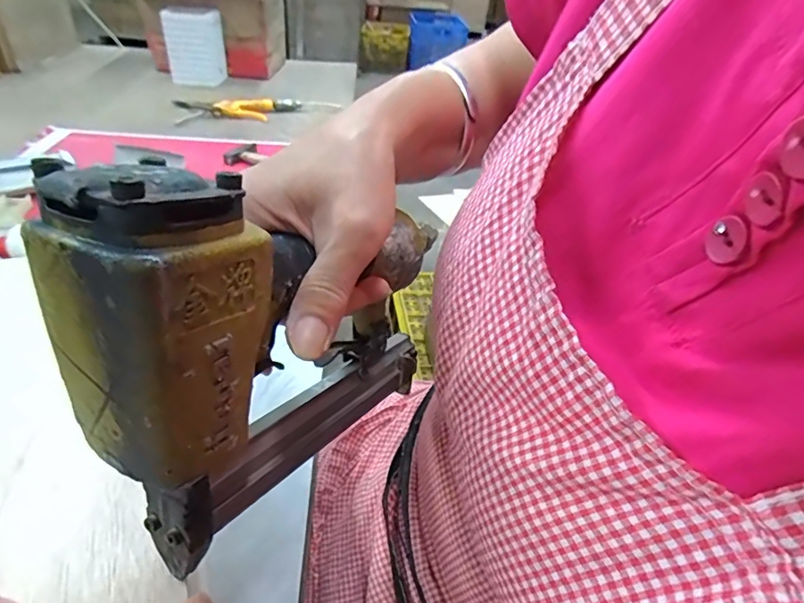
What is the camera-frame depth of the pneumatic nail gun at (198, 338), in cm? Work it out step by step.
Opposite edges: (33, 159), (296, 469)
True size parallel to the image plane ≈ 18.9 cm
Size in the image = √((296 − 33)² + (469 − 159)²) = 407 px
Focal length ≈ 510 px
Distance = focal length × true size / size in the image = 510 × 18.9 / 407 = 23.7 cm
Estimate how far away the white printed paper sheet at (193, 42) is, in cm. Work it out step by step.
Opposite edges: (194, 7), (194, 86)
True size parallel to the image plane ≈ 19.0 cm
Size in the image = 86 − 7 = 79 px
Distance = focal length × true size / size in the image = 510 × 19.0 / 79 = 122.7 cm
